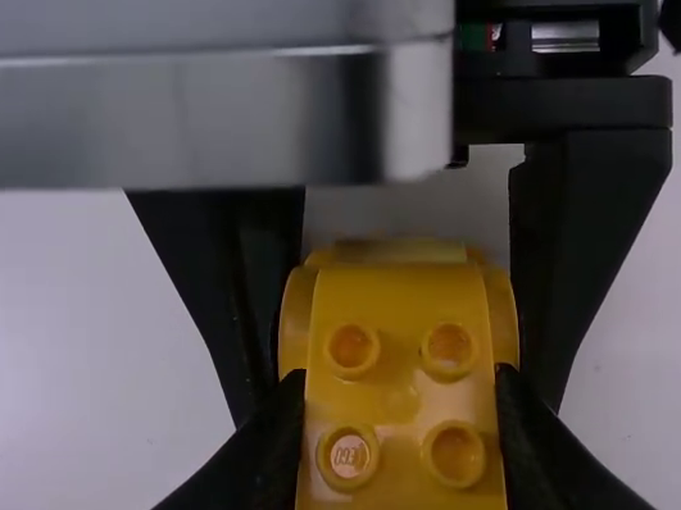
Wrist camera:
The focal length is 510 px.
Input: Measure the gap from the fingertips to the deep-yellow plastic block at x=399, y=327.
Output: 18 millimetres
